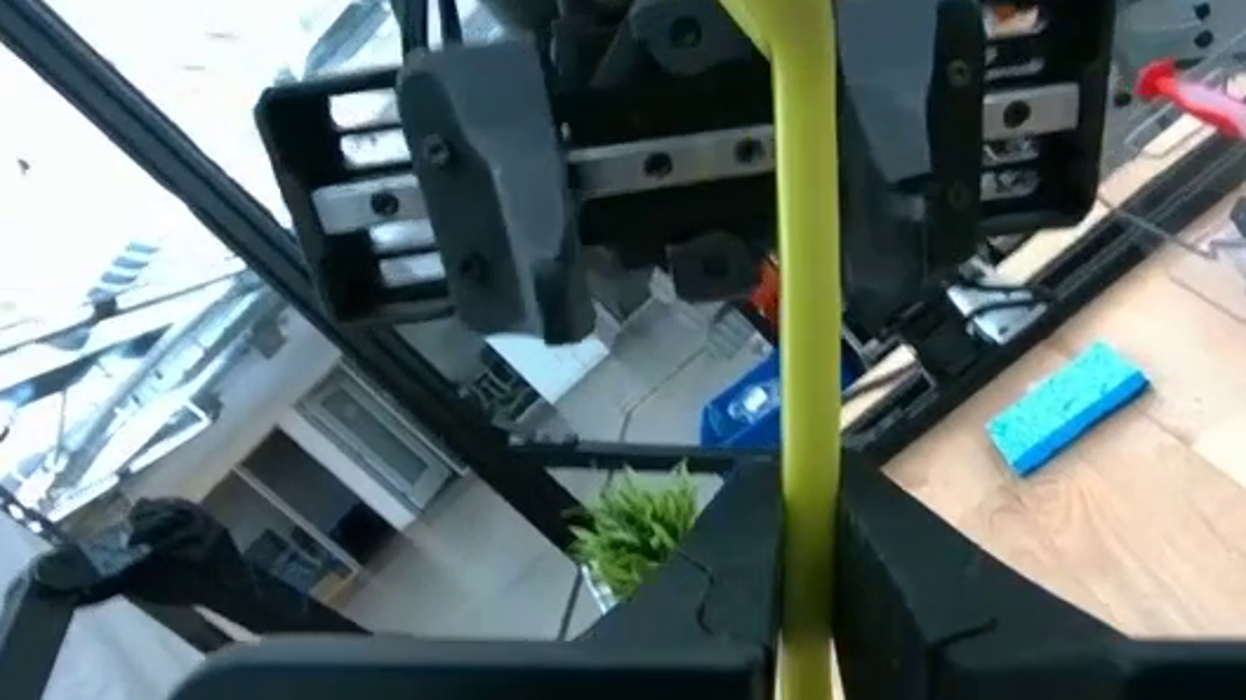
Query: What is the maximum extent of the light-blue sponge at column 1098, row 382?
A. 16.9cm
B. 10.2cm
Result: B
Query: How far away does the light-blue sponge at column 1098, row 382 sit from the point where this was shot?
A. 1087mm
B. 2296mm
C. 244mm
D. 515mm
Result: D
